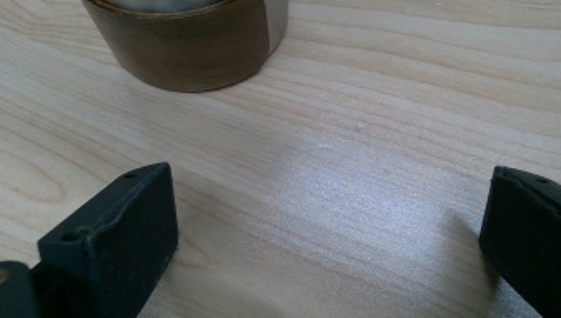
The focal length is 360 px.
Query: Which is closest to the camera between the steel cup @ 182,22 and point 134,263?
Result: point 134,263
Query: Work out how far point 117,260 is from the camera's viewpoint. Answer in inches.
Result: 2.5 in
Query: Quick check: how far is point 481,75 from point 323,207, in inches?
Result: 3.0 in
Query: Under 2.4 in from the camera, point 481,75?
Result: no
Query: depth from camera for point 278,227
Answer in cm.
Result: 10.1 cm
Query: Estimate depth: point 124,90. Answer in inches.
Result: 5.0 in
